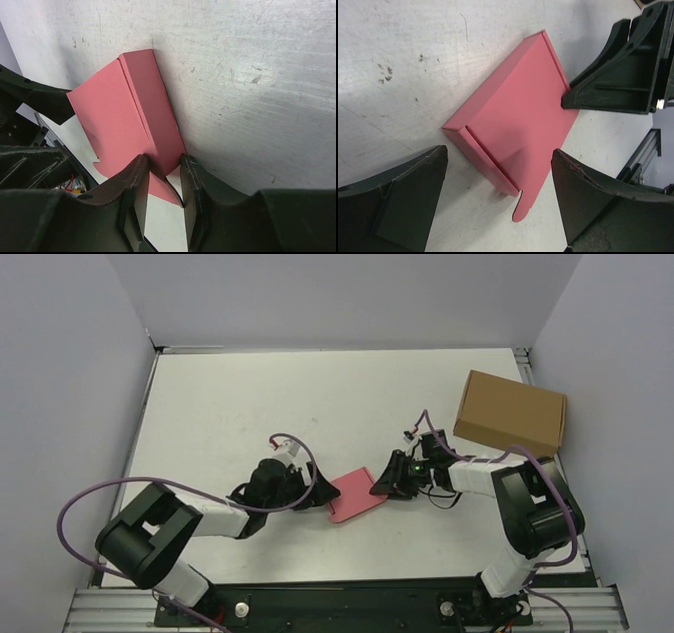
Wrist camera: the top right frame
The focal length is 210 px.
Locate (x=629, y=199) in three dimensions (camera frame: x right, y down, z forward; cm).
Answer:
(3.6, 2.0, 5.8)

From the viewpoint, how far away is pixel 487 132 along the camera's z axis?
14.3 centimetres

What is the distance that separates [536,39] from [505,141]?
98mm

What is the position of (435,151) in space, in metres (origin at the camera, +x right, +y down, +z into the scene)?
(-0.044, 0.014, 0.131)

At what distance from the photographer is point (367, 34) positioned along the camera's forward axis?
4.63 inches

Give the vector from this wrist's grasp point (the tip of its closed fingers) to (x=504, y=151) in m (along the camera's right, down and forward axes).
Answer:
(0.004, 0.000, 0.006)

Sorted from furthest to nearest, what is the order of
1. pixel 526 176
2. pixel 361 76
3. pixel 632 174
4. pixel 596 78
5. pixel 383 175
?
pixel 632 174
pixel 596 78
pixel 526 176
pixel 361 76
pixel 383 175

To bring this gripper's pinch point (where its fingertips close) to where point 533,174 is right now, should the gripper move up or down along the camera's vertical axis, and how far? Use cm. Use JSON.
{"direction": "down", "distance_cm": 2.4}

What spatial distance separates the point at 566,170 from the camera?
0.109 meters

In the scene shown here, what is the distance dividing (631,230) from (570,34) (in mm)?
262

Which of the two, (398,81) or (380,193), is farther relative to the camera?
(398,81)

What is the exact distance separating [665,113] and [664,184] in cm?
23.6

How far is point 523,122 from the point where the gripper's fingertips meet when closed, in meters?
0.037

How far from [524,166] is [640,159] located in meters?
0.467

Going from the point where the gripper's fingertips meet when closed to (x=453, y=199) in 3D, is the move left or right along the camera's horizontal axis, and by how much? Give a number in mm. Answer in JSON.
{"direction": "left", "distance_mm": 35}

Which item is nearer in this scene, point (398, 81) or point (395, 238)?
point (395, 238)

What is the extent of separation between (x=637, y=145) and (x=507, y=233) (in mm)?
435

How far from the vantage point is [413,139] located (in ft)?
0.452

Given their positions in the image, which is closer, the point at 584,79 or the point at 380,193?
the point at 380,193

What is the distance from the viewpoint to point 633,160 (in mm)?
482

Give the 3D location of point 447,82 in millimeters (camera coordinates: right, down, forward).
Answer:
(-42, -34, 153)

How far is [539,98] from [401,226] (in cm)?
14.3

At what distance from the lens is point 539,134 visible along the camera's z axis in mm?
189

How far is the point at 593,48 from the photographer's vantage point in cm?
31.3

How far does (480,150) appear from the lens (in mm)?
141

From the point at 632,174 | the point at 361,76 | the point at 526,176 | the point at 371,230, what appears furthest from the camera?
the point at 632,174

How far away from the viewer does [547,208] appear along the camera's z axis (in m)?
0.248
